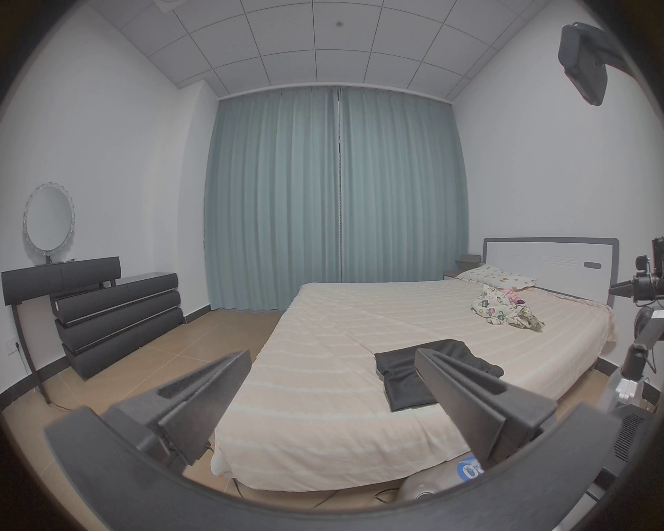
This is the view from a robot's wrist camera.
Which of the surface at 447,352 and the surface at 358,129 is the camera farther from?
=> The surface at 358,129
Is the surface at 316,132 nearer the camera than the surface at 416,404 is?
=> No
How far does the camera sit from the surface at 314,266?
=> 1.97 metres
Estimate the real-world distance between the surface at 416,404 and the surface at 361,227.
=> 1.79 metres
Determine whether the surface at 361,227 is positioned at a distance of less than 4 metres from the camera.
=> Yes
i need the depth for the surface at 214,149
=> 1.78 metres
